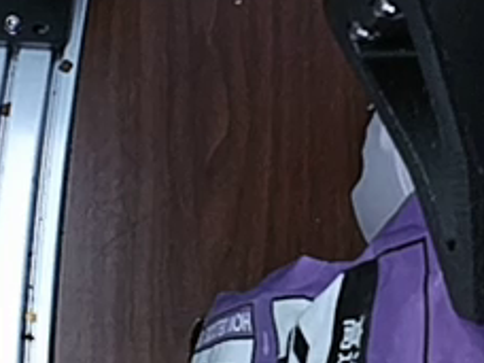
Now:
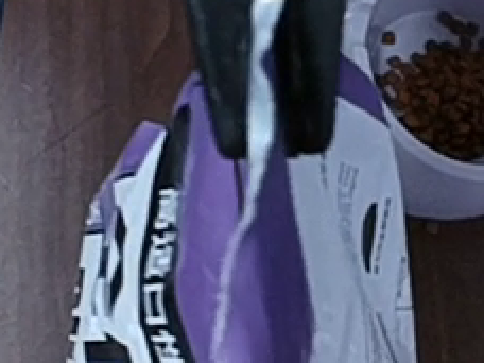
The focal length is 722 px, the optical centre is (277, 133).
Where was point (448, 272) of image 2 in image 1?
hidden
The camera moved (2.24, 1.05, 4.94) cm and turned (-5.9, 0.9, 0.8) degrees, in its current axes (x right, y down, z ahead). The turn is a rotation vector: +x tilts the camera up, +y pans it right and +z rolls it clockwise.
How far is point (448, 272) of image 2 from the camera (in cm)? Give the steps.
In image 1: hidden, so can't triangulate
Depth ≈ 39.4 cm
